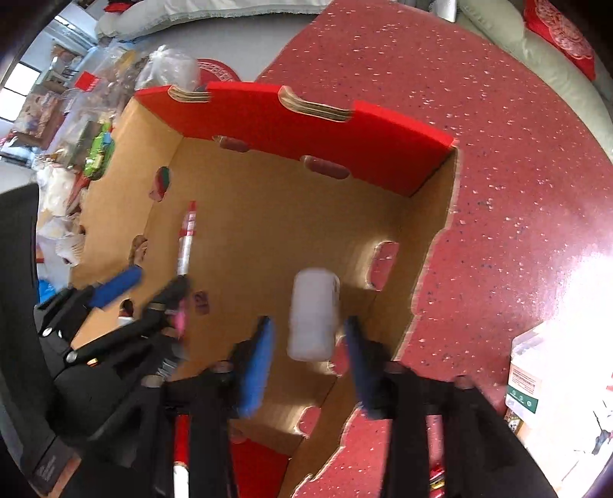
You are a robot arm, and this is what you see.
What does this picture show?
A black gripper with blue-tipped fingers reaches into an open cardboard box holding a whitish object and a pen-like item, on a speckled red surface in a cluttered room.
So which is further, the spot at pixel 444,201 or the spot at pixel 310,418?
spot at pixel 310,418
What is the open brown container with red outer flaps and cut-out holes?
A cardboard box
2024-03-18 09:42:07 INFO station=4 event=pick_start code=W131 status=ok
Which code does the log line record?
W131
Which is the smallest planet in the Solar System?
Mercury
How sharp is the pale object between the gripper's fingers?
It looks blurry, with soft edges.
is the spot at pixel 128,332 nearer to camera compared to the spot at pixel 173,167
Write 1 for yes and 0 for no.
1
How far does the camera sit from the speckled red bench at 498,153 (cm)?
15.4
